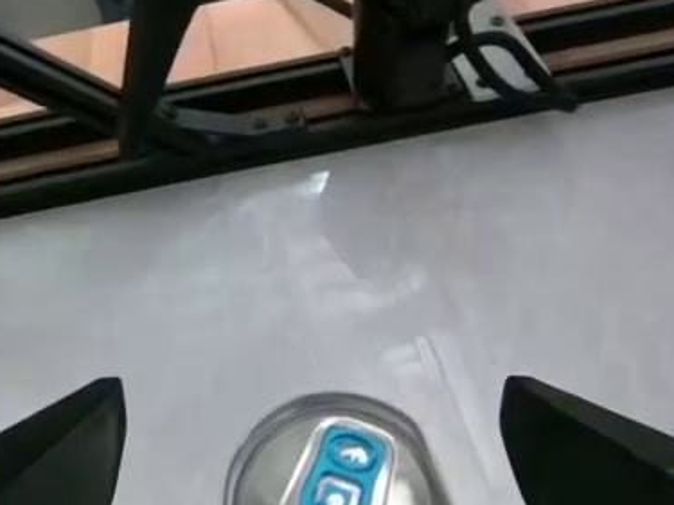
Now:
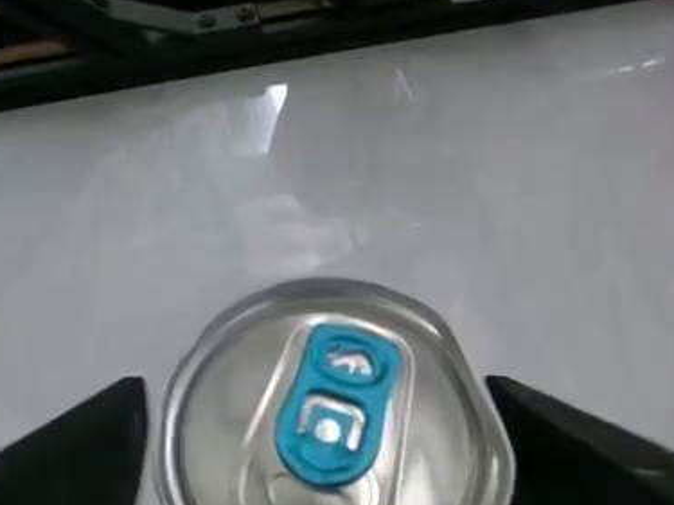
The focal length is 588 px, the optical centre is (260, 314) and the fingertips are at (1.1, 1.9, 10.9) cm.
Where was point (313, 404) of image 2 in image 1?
[326, 482]
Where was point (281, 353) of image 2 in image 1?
[305, 446]
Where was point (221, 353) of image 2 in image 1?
[265, 444]
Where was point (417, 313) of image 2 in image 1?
[400, 419]
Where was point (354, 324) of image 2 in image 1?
[357, 425]
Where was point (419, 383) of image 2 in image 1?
[399, 469]
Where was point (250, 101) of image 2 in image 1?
[297, 187]
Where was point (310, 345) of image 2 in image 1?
[324, 441]
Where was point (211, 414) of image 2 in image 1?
[257, 486]
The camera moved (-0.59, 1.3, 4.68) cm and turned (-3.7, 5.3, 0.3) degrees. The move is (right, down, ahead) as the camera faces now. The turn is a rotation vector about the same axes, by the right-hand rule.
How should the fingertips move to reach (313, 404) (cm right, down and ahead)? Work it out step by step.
In image 1: (326, 482)
Lens distortion: small
Corrected for the turn = (326, 482) rotated by (3.7, -5.3, -0.3) degrees = (271, 441)
Disparity in x = 271 - 313 = -42 px
Pixels from centre = 271 - 260 = 11 px
Depth = (focal length × move right - pixels from centre × move ahead) / disparity = (588 × (-0.59) - 11 × 4.68) / (-42) = (-346.92 - 51.48) / (-42) = -398.4 / (-42) = 9.5 cm
Right of the camera = (x - centre x) × depth / focal length = (313 - 260) × 9.5 / 588 = 0.9 cm
Down from the camera = (y - centre y) × depth / focal length = (404 - 314) × 9.5 / 588 = 1.5 cm
From the fingertips = (right, down, depth) - fingertips = (0.9, 1.5, 9.5) - (1.1, 1.9, 10.9) = (-0.2, -0.4, -1.4) cm
Between the fingers? yes
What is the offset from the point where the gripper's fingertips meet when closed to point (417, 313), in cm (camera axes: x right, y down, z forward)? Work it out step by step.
In image 1: (400, 419)
Lens distortion: small
Corrected for the turn = (400, 419) rotated by (3.7, -5.3, -0.3) degrees = (343, 378)
Disparity in x = 343 - 417 = -74 px
Pixels from centre = 343 - 260 = 83 px
Depth = (focal length × move right - pixels from centre × move ahead) / disparity = (588 × (-0.59) - 83 × 4.68) / (-74) = (-346.92 - 388.44) / (-74) = -735.36 / (-74) = 9.9 cm
Right of the camera = (x - centre x) × depth / focal length = (417 - 260) × 9.9 / 588 = 2.6 cm
Down from the camera = (y - centre y) × depth / focal length = (313 - 314) × 9.9 / 588 = 0.0 cm
From the fingertips = (right, down, depth) - fingertips = (2.6, 0.0, 9.9) - (1.1, 1.9, 10.9) = (1.5, -1.9, -1.0) cm
Between the fingers? no
